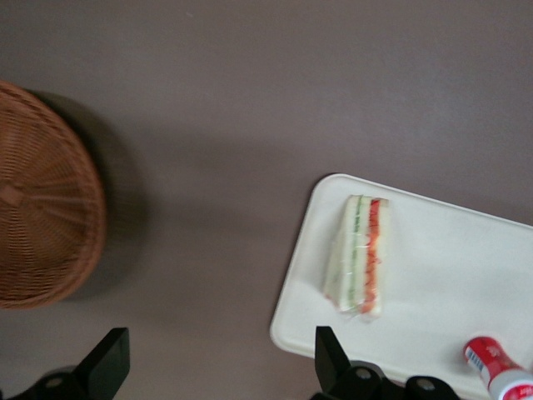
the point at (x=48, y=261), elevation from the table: 0.02m
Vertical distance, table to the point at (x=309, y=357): 0.00m
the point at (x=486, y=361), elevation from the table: 0.05m
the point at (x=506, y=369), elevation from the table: 0.07m
